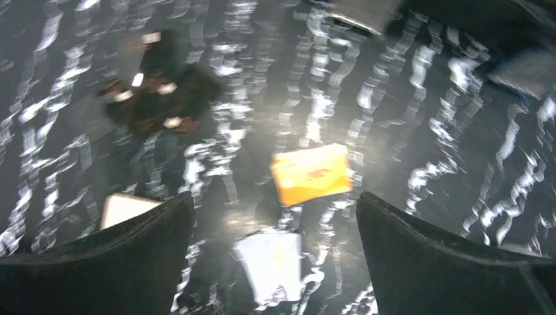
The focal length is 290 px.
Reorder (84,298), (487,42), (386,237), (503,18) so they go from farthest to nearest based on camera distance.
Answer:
(487,42), (503,18), (386,237), (84,298)

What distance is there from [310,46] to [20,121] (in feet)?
1.246

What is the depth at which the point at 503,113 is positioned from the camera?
1.210ft

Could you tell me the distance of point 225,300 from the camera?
0.364m

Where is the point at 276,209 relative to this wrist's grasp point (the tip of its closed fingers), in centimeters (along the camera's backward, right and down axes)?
(-21.5, -0.1, 4.3)

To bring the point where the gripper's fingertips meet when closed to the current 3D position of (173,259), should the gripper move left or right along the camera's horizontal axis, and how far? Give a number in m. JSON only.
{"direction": "left", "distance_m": 0.041}

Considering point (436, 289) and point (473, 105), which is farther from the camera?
point (473, 105)

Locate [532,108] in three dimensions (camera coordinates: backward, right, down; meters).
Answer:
(-0.369, 0.333, -0.068)

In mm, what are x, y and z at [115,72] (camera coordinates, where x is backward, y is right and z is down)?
(-357, -207, -111)

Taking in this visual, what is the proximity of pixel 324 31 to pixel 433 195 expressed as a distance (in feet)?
0.835

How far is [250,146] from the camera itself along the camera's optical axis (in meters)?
0.362

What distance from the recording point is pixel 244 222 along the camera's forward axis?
0.363 m

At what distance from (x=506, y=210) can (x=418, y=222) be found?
1.212ft

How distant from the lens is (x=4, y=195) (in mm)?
356

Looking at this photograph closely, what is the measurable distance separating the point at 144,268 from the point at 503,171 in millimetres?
440

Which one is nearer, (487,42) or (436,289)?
(436,289)

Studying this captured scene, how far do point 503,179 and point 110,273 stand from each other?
45.1cm

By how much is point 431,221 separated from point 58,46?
528mm

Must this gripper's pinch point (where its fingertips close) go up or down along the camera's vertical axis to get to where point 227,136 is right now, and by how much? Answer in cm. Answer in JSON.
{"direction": "up", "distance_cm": 4.9}

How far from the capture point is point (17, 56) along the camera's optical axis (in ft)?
1.164

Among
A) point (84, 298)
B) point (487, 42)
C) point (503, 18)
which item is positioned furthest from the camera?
point (487, 42)

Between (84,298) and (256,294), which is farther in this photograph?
(256,294)

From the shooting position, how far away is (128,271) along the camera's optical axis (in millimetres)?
81

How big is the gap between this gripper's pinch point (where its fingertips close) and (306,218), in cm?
22.6

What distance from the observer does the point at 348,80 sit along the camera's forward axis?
0.364 meters

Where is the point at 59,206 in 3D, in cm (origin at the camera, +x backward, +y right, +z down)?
(-35.8, -27.8, 5.8)

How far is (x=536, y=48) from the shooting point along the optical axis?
0.991 ft
